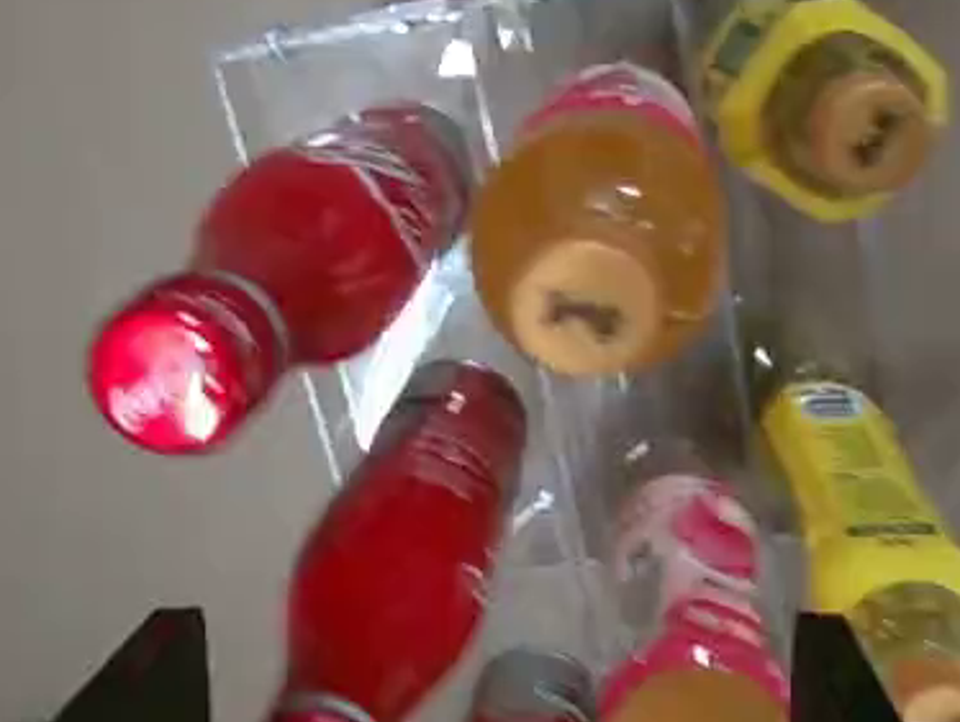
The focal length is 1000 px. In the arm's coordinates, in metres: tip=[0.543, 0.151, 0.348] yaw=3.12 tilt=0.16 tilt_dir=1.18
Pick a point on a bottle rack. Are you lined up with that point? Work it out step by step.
Bottle rack: at (483, 57)
Where the gripper would land: (593, 215)
Error right in the image ≈ -0.052 m
Error up in the image ≈ 0.076 m
Image right, in the arm's axes = (cos(yaw), sin(yaw)) = (cos(3.12), sin(3.12)) = (-1.000, 0.022)
Image up, in the arm's axes = (-sin(yaw), cos(yaw)) = (-0.022, -1.000)
Move = error right × image right + error up × image up = -0.052 × (-1.000, 0.022) + 0.076 × (-0.022, -1.000) = (0.050, -0.077) m
Target = tip + move = (0.543, 0.151) + (0.050, -0.077) = (0.593, 0.074) m
Length of the move = √(0.050² + (-0.077)²) = 0.092 m
Lined up (within 0.02 m)? 0.092 ≥ 0.02, so no
